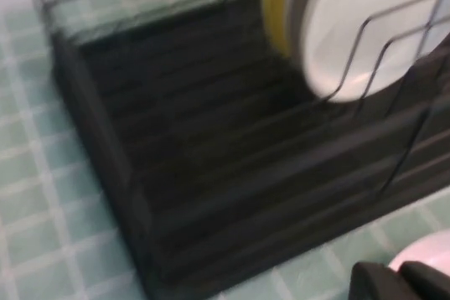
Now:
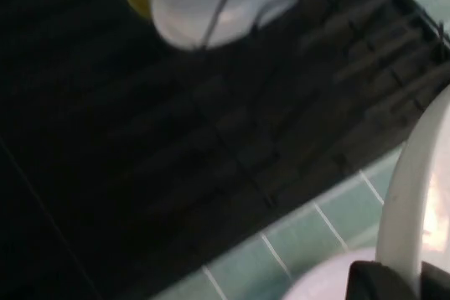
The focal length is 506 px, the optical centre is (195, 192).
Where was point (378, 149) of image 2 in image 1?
out of view
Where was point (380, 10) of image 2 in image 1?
out of view
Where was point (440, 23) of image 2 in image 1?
out of view
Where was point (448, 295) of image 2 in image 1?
on the gripper
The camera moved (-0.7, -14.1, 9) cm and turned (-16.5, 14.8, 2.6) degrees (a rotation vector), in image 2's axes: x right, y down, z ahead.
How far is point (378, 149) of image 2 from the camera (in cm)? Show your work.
In image 1: out of view, so can't triangulate
Estimated depth: about 39.7 cm
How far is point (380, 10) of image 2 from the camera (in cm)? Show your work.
In image 1: out of view, so can't triangulate
Estimated depth: about 44.7 cm
